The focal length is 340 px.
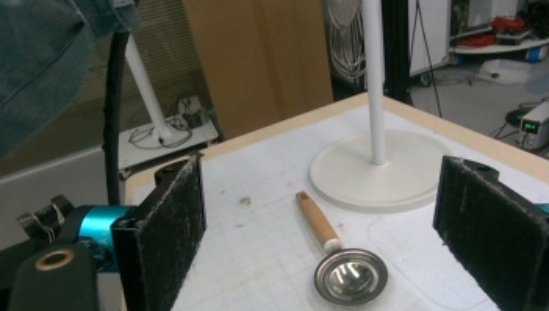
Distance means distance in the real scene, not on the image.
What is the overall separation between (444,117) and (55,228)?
2.187 m

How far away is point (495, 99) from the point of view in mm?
2073

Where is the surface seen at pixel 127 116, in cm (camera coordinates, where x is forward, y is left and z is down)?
(277.9, 118.3, -31.4)

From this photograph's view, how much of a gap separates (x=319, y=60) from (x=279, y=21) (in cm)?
35.2

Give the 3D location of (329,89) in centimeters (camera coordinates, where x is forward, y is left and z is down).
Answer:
(221.1, -35.6, -42.5)

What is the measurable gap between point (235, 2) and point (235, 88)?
46.2 cm

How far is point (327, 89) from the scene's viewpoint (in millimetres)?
2207

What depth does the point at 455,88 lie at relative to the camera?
7.633ft

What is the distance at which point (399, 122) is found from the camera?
0.623 metres

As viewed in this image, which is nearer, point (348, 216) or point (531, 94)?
point (348, 216)

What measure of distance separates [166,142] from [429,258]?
85.52 inches

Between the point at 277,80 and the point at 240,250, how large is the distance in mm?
1757

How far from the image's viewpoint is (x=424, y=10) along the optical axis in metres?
2.263

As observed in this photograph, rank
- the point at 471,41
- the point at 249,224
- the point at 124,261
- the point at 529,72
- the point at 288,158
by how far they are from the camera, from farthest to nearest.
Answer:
the point at 471,41 > the point at 529,72 > the point at 288,158 > the point at 249,224 > the point at 124,261

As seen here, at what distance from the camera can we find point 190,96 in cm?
276.0

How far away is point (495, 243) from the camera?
75 mm

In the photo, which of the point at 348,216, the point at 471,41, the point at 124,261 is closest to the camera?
the point at 124,261

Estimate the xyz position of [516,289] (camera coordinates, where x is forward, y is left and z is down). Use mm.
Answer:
(68, -50, 28)

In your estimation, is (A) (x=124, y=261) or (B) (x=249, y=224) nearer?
(A) (x=124, y=261)

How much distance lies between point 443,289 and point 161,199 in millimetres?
320

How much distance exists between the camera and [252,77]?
6.637ft

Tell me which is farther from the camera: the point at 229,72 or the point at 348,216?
the point at 229,72

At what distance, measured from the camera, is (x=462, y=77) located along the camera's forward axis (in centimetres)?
247.5
